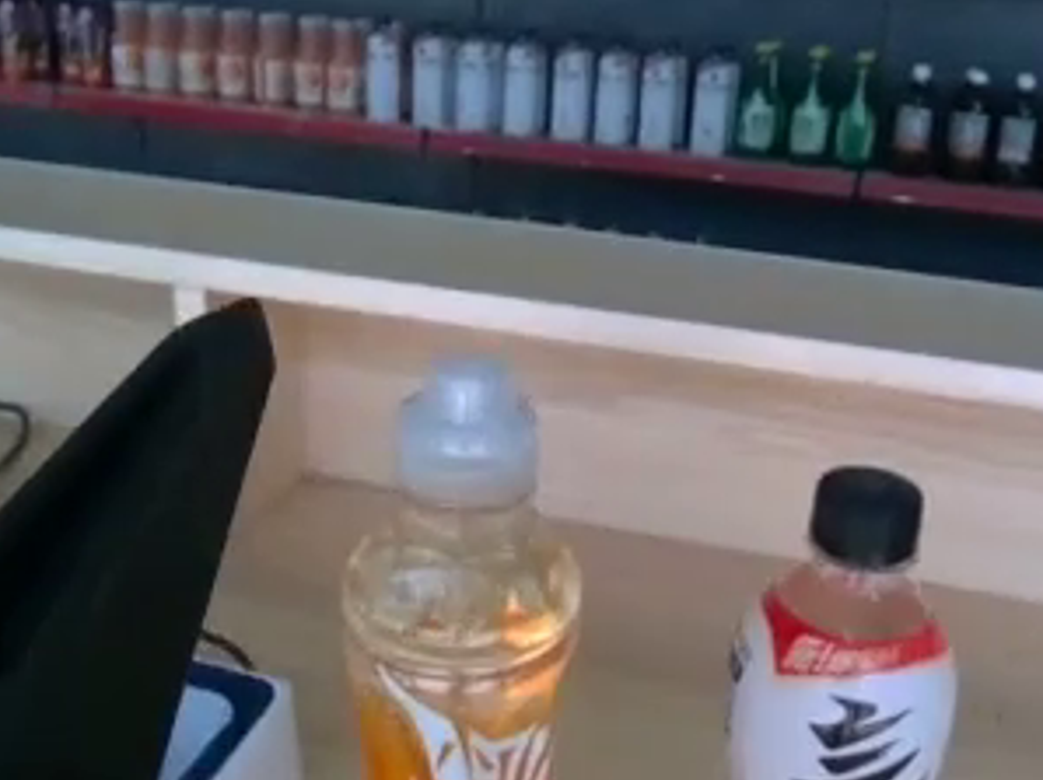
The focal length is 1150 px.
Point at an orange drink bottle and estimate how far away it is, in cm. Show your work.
Location: (456, 575)
Edges: (348, 657), (568, 657)
Size in the image = 568 - 348 = 220 px
True size: about 6.3 cm
Distance = focal length * true size / size in the image = 1150 * 6.3 / 220 = 32.9 cm
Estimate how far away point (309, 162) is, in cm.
238.0
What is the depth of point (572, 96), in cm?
216.5
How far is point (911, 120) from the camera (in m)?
1.970
